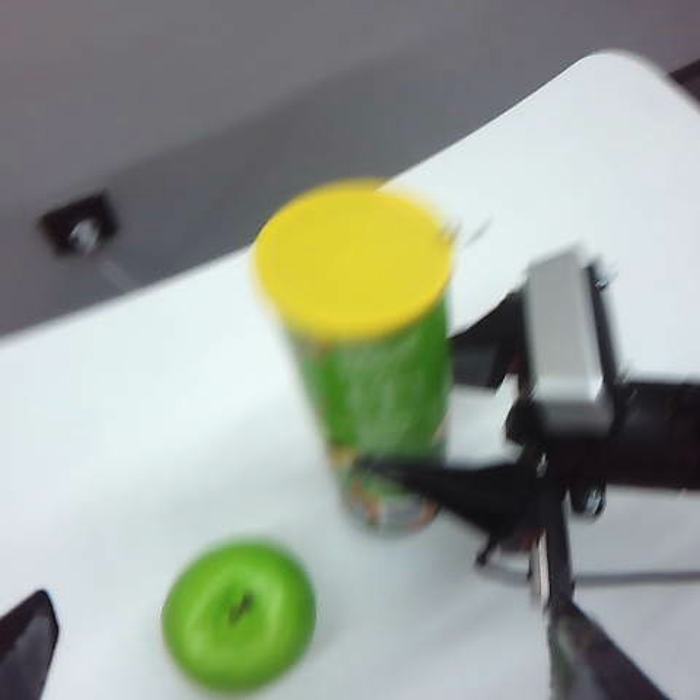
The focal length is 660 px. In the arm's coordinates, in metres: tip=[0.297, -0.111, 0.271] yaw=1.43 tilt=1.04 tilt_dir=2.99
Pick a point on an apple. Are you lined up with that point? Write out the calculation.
Apple: pixel (238, 611)
Spot straight below the gripper: below the image
Error right in the image ≈ -0.046 m
Error up in the image ≈ 0.040 m
Image right, in the arm's axes = (cos(yaw), sin(yaw)) = (cos(1.43), sin(1.43)) = (0.140, 0.990)
Image up, in the arm's axes = (-sin(yaw), cos(yaw)) = (-0.990, 0.140)
Move = error right × image right + error up × image up = -0.046 × (0.140, 0.990) + 0.040 × (-0.990, 0.140) = (-0.046, -0.040) m
Goal = tip + move = (0.297, -0.111) + (-0.046, -0.040) = (0.251, -0.151) m
Length of the move = √((-0.046)² + (-0.040)²) = 0.061 m
Lined up (within 0.02 m)? 0.061 ≥ 0.02, so no
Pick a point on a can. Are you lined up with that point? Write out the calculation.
Can: pixel (355, 255)
Spot straight below the gripper: below the image
Error right in the image ≈ 0.006 m
Error up in the image ≈ 0.127 m
Image right, in the arm's axes = (cos(yaw), sin(yaw)) = (cos(1.43), sin(1.43)) = (0.140, 0.990)
Image up, in the arm's axes = (-sin(yaw), cos(yaw)) = (-0.990, 0.140)
Move = error right × image right + error up × image up = 0.006 × (0.140, 0.990) + 0.127 × (-0.990, 0.140) = (-0.125, 0.024) m
Goal = tip + move = (0.297, -0.111) + (-0.125, 0.024) = (0.172, -0.087) m
Length of the move = √((-0.125)² + 0.024²) = 0.127 m
Lined up (within 0.02 m)? 0.127 ≥ 0.02, so no
